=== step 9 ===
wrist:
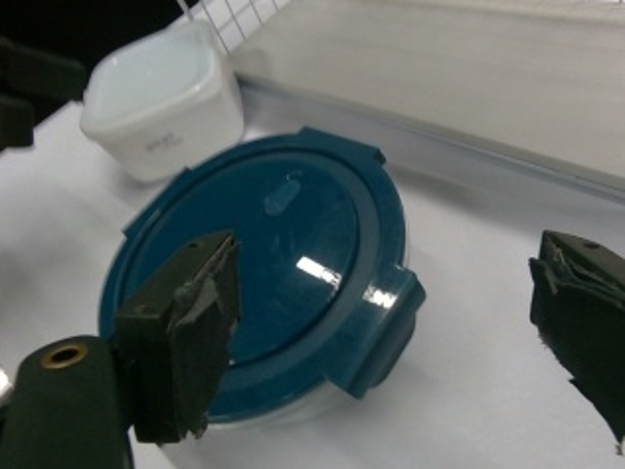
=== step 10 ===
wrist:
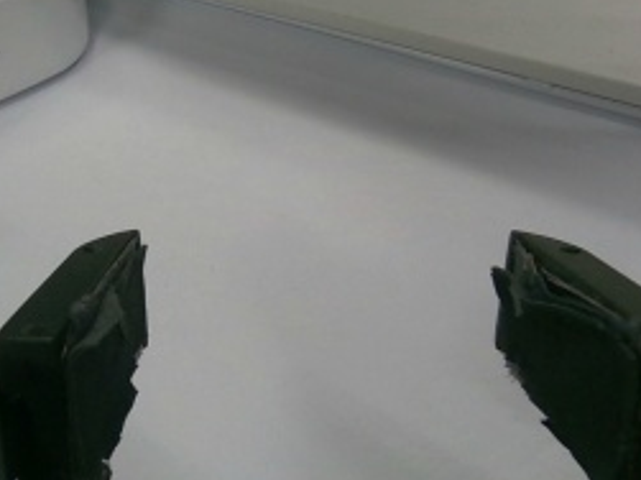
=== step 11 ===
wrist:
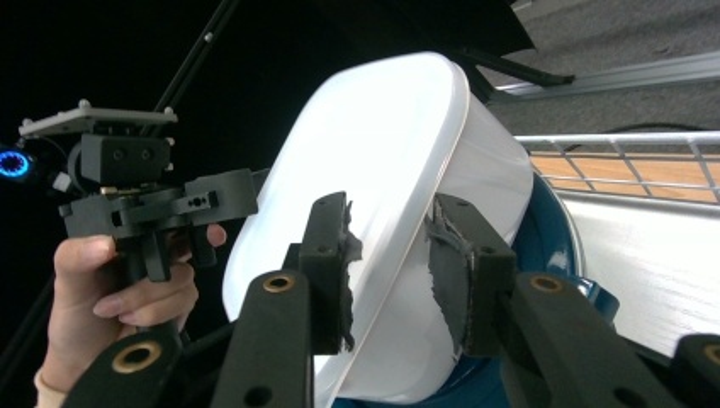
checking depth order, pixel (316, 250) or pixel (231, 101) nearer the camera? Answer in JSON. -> {"answer": "pixel (316, 250)"}
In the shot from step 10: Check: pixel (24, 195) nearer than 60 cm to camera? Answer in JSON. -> {"answer": true}
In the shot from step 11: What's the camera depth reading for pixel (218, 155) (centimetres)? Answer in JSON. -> {"answer_cm": 111.2}
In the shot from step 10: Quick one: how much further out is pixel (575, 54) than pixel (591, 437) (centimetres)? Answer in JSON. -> {"answer_cm": 13.9}
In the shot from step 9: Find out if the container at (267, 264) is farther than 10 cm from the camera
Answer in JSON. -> {"answer": true}
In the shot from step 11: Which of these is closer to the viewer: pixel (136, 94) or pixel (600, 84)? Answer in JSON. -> {"answer": "pixel (136, 94)"}
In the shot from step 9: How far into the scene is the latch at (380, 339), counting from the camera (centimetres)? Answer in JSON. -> {"answer_cm": 15.4}
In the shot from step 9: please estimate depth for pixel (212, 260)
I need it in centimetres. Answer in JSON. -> {"answer_cm": 8.9}
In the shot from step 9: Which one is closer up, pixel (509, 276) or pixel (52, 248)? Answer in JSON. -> {"answer": "pixel (509, 276)"}
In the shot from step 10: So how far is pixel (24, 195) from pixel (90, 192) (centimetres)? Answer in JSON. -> {"answer_cm": 3.9}
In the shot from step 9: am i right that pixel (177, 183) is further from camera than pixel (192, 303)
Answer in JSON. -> {"answer": true}
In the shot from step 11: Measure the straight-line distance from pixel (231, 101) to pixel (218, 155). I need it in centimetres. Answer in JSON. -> {"answer_cm": 16.7}
